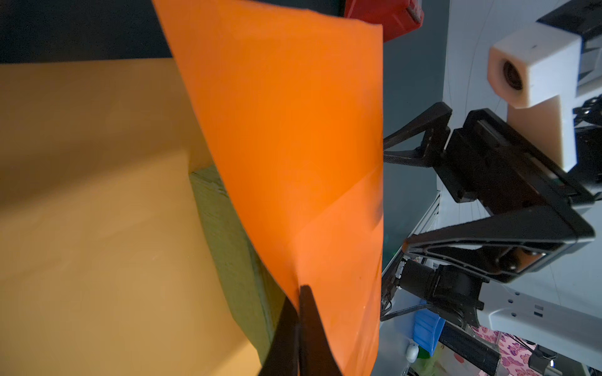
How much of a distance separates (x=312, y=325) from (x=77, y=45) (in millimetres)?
153

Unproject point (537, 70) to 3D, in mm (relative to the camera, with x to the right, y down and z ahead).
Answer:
(122, -54, 107)

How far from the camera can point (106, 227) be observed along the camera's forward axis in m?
0.12

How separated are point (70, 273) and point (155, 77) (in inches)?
4.23

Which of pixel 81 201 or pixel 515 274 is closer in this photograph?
pixel 81 201

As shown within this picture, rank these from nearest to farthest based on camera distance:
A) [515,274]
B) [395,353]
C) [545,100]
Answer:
[545,100] → [515,274] → [395,353]

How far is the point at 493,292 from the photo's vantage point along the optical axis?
369mm

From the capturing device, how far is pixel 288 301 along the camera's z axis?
0.08 metres

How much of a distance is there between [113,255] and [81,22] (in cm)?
11.1

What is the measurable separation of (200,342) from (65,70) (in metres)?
0.18

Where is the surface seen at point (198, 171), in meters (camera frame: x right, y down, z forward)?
(-0.068, -0.008, 0.143)

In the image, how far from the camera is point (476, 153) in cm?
17.9

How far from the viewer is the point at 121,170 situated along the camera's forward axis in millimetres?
116

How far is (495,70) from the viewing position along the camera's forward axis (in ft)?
0.41

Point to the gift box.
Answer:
[234,248]

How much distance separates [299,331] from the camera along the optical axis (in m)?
0.07

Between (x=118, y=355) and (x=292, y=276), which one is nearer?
(x=292, y=276)

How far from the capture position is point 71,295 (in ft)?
0.36
